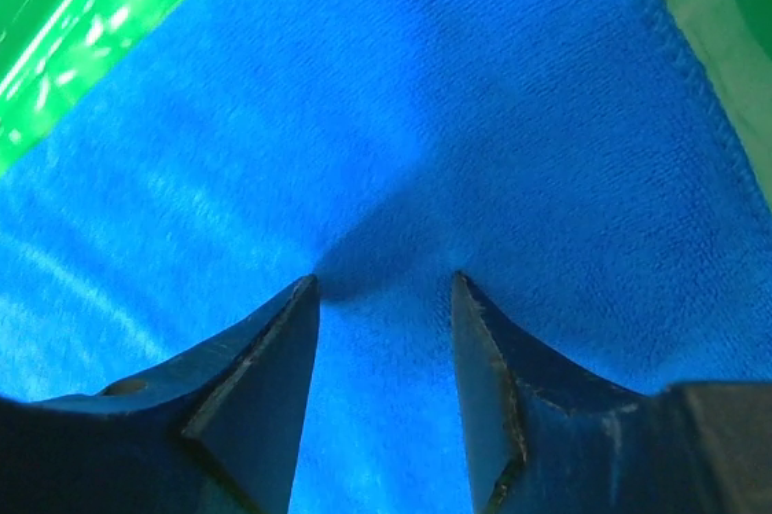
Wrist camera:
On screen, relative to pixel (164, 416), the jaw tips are higher.
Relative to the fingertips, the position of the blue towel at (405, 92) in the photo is higher.
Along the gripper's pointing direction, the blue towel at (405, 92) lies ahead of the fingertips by 0.03 meters.
